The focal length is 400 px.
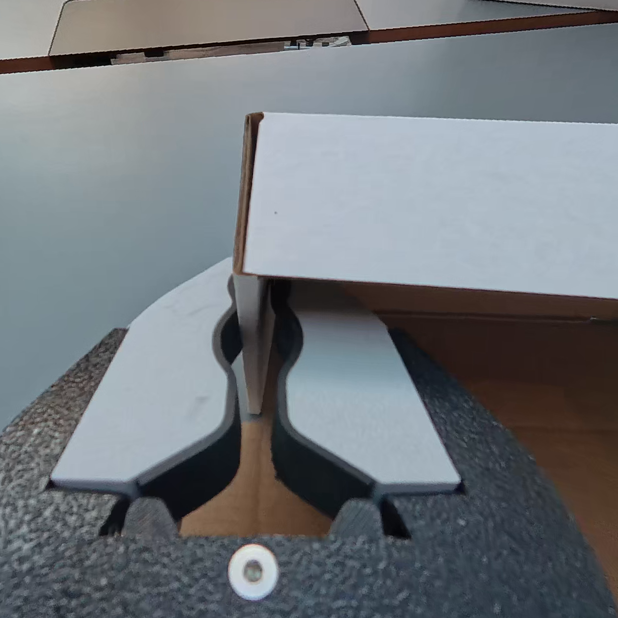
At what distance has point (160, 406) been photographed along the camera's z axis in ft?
0.24

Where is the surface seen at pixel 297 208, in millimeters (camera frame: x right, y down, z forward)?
(-3, -22, 90)

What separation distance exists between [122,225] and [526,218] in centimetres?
19.2

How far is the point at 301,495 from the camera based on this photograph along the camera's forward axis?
0.07 meters

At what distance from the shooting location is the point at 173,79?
0.28 meters

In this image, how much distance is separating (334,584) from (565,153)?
10.7cm

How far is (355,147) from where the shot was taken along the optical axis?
10.0 centimetres

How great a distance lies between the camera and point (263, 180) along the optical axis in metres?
0.09

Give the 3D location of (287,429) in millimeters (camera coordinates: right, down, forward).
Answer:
(-4, 21, 72)

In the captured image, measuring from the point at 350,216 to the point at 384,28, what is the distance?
0.32 m

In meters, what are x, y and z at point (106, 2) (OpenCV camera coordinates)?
(-0.180, -0.272, 0.329)

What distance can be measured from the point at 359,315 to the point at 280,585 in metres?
0.06

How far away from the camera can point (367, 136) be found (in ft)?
0.34

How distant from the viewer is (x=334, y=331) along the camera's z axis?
0.311ft

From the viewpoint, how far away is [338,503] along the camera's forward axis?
7.1 cm

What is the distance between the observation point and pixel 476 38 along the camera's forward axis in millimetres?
327

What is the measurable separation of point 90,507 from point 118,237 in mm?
179
